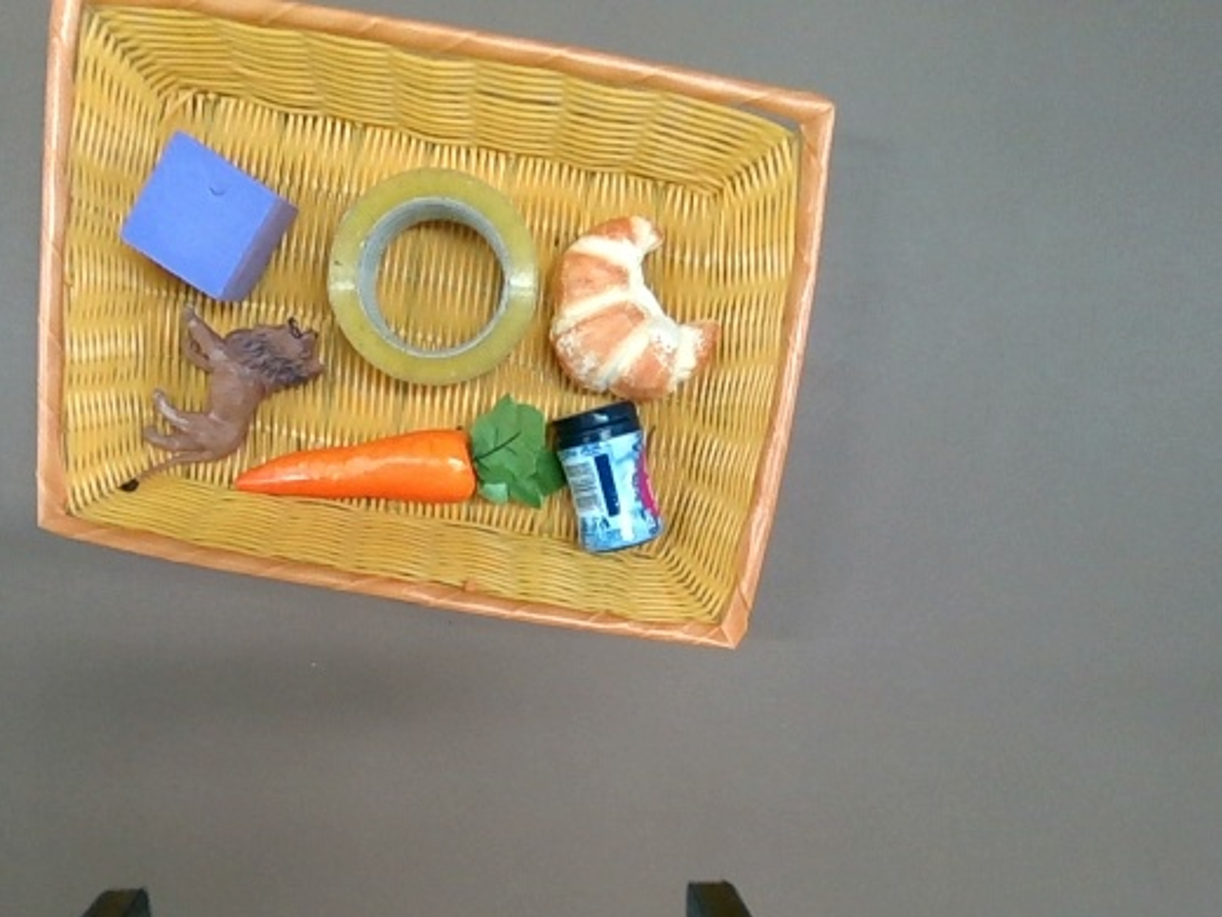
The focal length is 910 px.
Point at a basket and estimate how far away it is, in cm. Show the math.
Location: (323, 99)
Opposite edges: (44, 252), (798, 375)
Apparent span = √((798 - 44)² + (375 - 252)²) = 764 px
Physical span ≈ 38.8 cm
Depth = focal length × physical span / apparent span = 910 × 38.8 / 764 = 46.2 cm
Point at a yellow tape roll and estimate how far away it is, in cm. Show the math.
Location: (426, 193)
Opposite edges: (433, 170), (433, 384)
Apparent span = 384 - 170 = 214 px
Physical span ≈ 11.0 cm
Depth = focal length × physical span / apparent span = 910 × 11.0 / 214 = 46.8 cm
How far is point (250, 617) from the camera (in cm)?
55.8
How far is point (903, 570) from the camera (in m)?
0.544
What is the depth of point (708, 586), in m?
0.503
